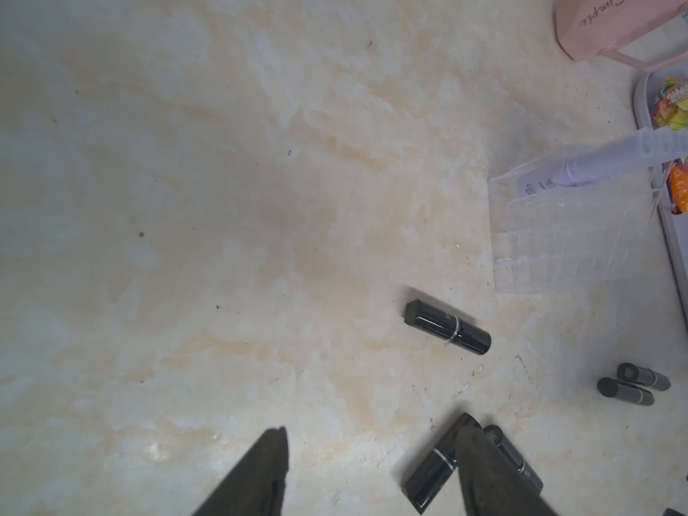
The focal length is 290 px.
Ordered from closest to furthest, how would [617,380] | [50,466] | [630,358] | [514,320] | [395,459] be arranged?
[50,466] < [395,459] < [514,320] < [617,380] < [630,358]

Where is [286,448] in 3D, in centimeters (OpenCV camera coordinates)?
(-1.8, 5.7, 9.1)

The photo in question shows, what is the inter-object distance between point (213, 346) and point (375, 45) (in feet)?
0.734

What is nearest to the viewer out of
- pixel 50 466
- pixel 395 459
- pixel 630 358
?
pixel 50 466

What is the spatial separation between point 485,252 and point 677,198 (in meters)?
0.288

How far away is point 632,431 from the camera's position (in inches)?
12.15

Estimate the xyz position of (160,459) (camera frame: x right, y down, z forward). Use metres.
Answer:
(-0.100, 0.104, 0.160)

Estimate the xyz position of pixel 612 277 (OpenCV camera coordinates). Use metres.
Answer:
(0.305, 0.021, 0.306)

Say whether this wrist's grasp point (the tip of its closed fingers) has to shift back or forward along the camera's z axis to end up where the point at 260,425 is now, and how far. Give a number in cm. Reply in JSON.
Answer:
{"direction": "forward", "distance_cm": 8.5}

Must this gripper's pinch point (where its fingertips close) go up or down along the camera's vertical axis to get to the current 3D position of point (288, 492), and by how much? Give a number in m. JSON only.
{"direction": "down", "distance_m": 0.086}

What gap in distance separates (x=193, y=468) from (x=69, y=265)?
0.120 m

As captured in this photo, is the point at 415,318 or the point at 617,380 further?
the point at 617,380

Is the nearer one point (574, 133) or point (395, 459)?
point (395, 459)

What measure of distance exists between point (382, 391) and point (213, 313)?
125mm

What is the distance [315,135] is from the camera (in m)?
0.200

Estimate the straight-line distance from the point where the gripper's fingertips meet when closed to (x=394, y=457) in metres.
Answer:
0.145

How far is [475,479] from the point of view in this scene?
0.072 meters

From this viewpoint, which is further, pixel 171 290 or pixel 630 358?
pixel 630 358

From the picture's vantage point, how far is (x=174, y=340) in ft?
0.545

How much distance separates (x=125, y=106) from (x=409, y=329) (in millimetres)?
215

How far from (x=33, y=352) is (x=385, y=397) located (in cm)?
19.6

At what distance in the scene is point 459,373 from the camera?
22.9 centimetres

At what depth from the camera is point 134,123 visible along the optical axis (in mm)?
167

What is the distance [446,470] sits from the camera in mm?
204

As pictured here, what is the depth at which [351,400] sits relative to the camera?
7.78 inches

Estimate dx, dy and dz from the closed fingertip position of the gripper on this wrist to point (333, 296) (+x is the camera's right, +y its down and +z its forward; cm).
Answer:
(-1.3, -3.0, 10.6)

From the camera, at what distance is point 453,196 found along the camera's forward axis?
0.776 feet
